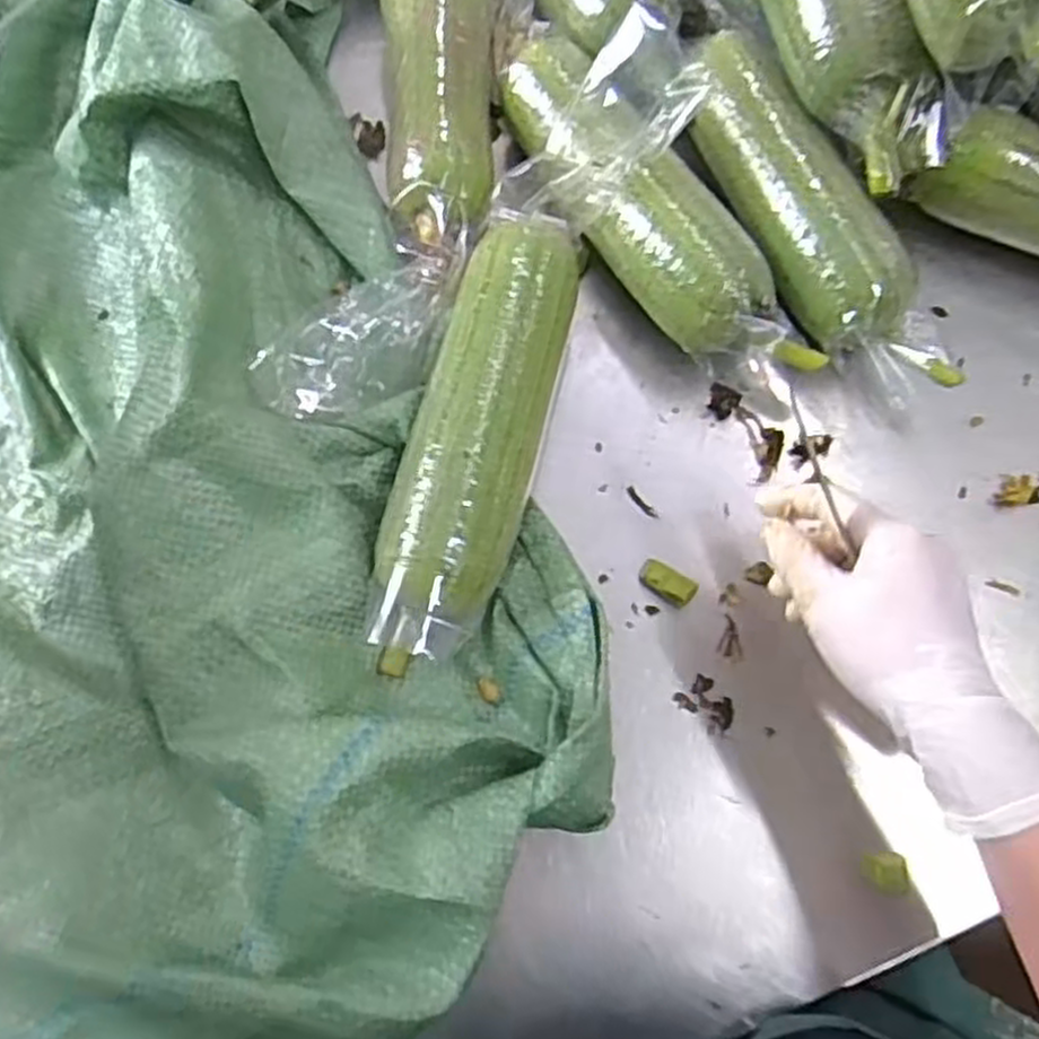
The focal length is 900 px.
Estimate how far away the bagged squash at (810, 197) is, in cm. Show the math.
Edge pixels: (704, 37), (906, 397)
Real span ≈ 22.6 cm
Span in pixels = √((906 - 704)² + (397 - 37)²) = 413 px
Depth = focal length · real span / span in pixels = 900 · 22.6 / 413 = 49.2 cm
